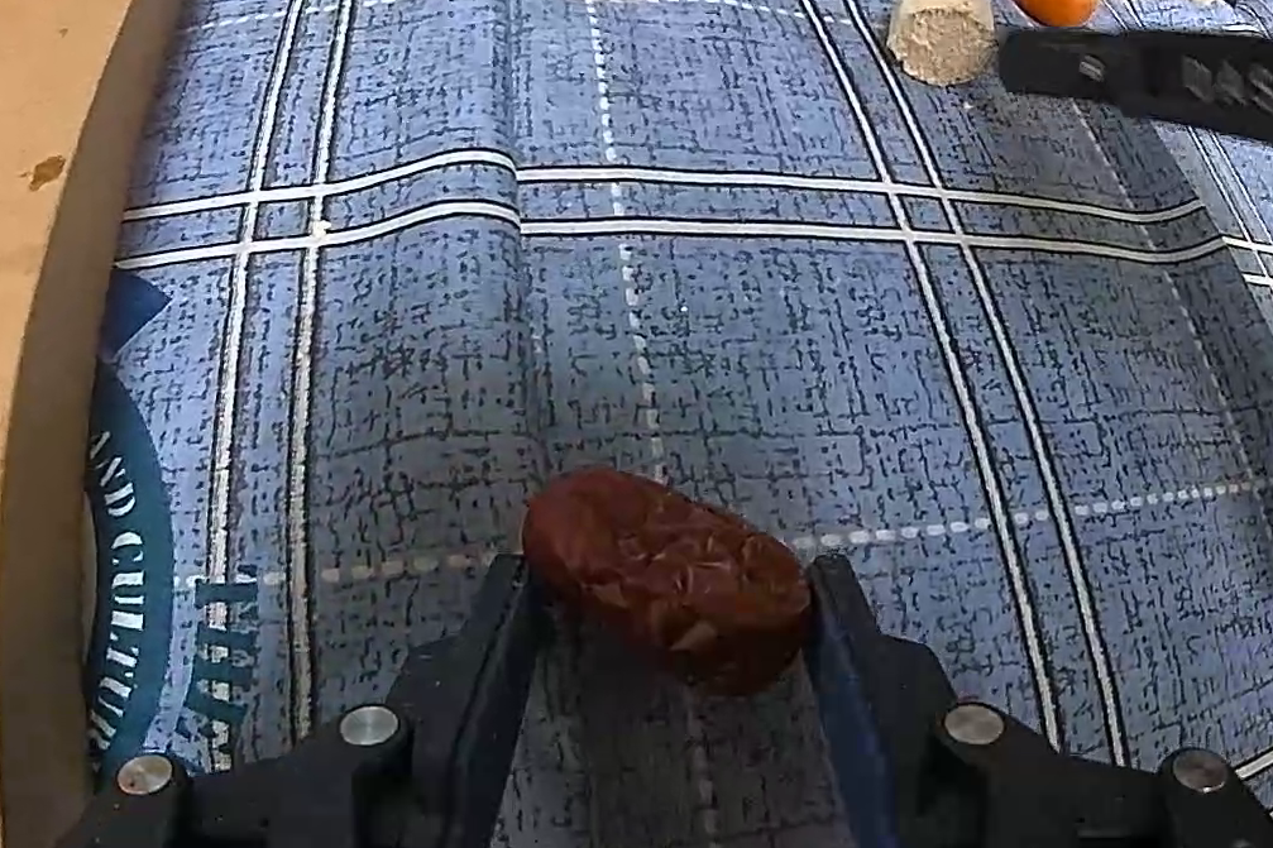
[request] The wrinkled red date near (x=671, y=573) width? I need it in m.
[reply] 0.023 m
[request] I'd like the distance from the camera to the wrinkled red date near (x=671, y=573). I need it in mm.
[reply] 106 mm
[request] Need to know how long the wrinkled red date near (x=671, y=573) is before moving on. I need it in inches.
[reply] 1.8 in
